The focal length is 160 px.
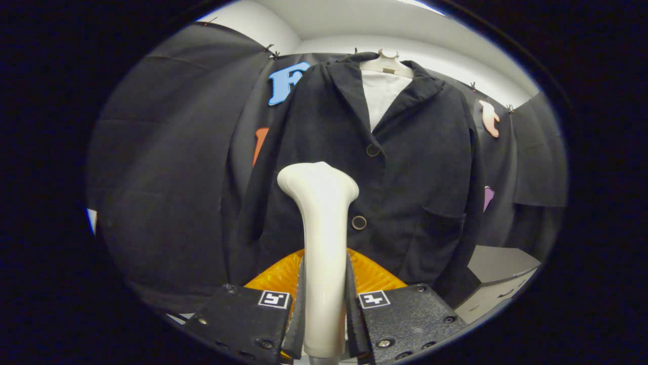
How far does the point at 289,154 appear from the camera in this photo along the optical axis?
0.274 meters

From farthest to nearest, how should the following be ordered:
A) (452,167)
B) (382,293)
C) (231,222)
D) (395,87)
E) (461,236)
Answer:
(231,222), (395,87), (452,167), (461,236), (382,293)

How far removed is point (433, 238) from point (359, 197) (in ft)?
0.472

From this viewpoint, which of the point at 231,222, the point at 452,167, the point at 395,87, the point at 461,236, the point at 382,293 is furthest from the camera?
the point at 231,222

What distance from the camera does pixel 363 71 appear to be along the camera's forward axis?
0.875ft

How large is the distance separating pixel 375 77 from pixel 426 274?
438mm

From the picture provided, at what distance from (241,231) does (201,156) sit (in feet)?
1.792

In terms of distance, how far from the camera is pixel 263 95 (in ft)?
2.490

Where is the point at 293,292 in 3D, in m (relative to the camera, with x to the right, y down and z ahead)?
(-0.020, 0.072, 0.074)

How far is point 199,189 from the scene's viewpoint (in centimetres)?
58.3

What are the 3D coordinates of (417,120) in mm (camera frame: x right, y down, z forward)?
(157, -129, 236)

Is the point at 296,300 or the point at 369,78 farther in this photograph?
the point at 369,78

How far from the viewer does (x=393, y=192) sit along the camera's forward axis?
23.0 cm

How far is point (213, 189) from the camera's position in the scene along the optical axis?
0.662m

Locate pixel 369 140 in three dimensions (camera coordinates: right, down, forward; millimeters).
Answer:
(64, -79, 240)

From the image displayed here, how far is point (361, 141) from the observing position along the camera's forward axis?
0.249m

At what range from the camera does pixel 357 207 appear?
23.7 centimetres

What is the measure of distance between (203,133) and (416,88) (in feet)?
2.630

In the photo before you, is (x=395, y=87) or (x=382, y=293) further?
(x=395, y=87)

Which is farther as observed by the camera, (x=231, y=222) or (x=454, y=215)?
(x=231, y=222)

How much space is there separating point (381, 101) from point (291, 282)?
32.4 centimetres

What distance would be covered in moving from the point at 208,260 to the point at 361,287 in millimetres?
976

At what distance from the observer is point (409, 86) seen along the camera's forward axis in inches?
9.22
